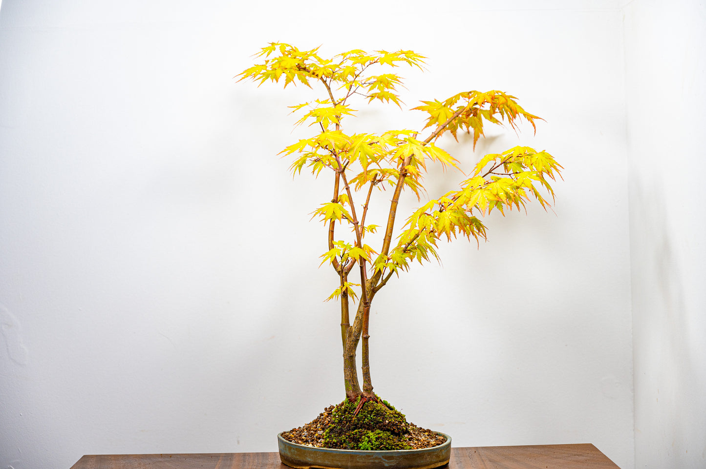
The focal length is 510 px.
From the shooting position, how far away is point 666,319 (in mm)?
1277

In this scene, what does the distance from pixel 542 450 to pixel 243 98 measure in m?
1.27

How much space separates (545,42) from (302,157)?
0.87 metres

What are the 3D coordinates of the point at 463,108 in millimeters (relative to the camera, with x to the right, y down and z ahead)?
(284, -323, 1298)

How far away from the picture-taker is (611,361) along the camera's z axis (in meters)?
1.46

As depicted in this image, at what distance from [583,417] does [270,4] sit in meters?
1.53

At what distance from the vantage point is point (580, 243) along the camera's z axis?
1.49 m

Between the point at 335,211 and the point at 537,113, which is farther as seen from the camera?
the point at 537,113

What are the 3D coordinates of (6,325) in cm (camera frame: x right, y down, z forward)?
(-100, 26, 146)

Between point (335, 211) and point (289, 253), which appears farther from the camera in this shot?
point (289, 253)

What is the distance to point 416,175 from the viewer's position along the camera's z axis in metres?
1.19

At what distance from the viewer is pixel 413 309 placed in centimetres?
148

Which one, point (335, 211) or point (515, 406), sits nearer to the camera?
point (335, 211)

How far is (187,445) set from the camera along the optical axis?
4.75 ft

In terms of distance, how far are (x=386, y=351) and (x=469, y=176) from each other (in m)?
0.57

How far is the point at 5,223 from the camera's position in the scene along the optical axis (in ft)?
4.89

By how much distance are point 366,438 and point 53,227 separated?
1.10 meters

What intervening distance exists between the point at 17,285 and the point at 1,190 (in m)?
0.29

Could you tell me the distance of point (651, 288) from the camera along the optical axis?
1.36m

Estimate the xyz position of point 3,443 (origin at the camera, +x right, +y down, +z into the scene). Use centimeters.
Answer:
(-99, 59, 144)

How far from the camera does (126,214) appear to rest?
1.50 m
